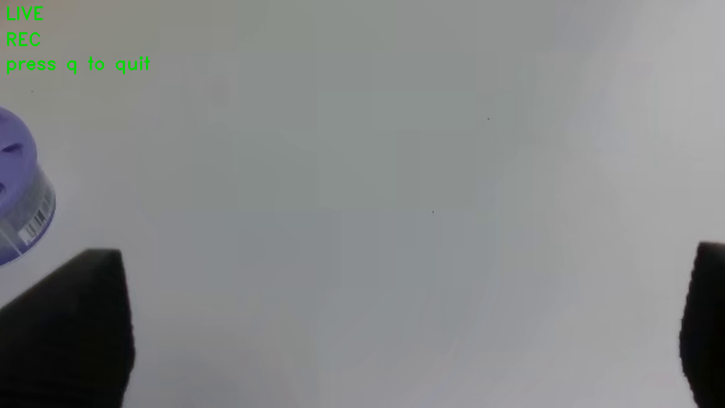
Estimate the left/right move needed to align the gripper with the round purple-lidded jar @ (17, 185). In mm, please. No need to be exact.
left 173 millimeters
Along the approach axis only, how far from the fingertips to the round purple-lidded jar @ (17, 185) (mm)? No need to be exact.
220 millimeters
